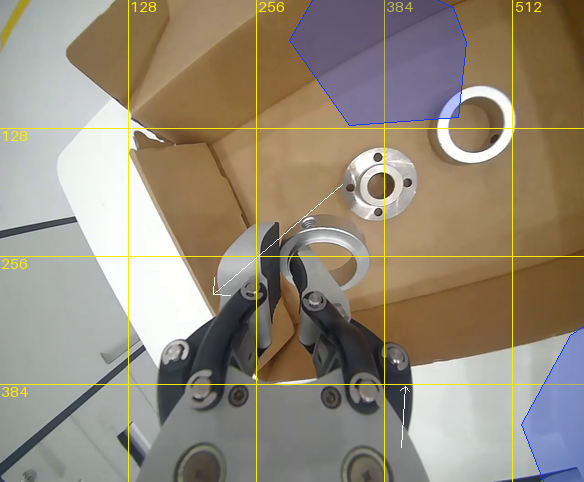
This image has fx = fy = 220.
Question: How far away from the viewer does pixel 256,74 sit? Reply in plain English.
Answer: It's roughly 149 mm from the lens.

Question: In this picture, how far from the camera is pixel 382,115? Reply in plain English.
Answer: Maybe 162 mm.

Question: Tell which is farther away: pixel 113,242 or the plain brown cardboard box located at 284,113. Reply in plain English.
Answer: Pixel 113,242 is the more distant one.

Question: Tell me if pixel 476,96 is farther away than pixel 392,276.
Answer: nope

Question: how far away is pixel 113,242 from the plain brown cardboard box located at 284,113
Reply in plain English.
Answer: Best guess: 274 mm.

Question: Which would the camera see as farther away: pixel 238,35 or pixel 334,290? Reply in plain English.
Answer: Pixel 238,35 lies farther out.

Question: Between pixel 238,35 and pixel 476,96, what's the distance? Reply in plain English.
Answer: 155 mm or so.

